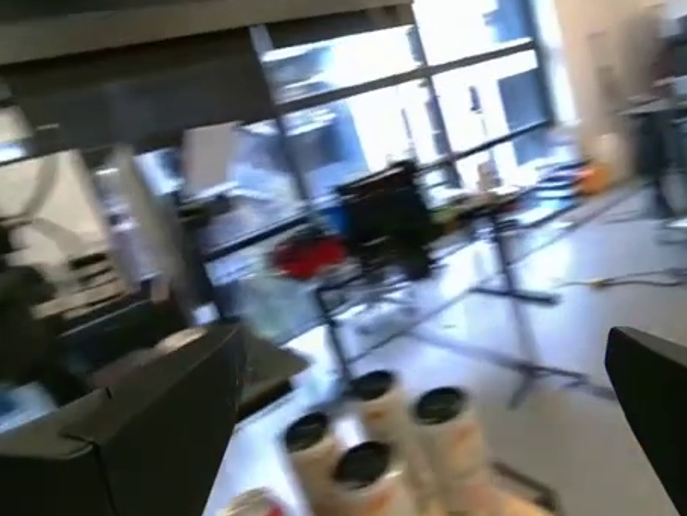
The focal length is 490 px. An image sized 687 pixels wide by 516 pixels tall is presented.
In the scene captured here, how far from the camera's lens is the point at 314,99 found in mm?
3973

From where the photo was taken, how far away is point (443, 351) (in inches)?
118.77

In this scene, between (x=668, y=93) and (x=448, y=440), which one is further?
(x=668, y=93)

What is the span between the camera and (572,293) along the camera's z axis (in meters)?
3.158

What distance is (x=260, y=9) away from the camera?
3690 millimetres

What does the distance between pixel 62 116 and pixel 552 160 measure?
14.805ft

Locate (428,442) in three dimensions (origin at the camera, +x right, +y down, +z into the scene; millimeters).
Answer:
(75, 162, 425)

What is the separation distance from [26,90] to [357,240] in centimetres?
234.3

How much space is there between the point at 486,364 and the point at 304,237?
1.267 metres

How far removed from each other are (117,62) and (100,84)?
0.181 meters

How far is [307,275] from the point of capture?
8.682 ft

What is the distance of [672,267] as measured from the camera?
116.95 inches

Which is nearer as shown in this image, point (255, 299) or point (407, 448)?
point (407, 448)

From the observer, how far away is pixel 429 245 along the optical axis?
2571 millimetres

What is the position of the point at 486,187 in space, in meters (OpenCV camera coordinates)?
(0.893, -0.439, 2.997)

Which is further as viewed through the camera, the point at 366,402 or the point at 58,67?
the point at 58,67

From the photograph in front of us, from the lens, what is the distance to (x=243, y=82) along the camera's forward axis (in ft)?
12.267
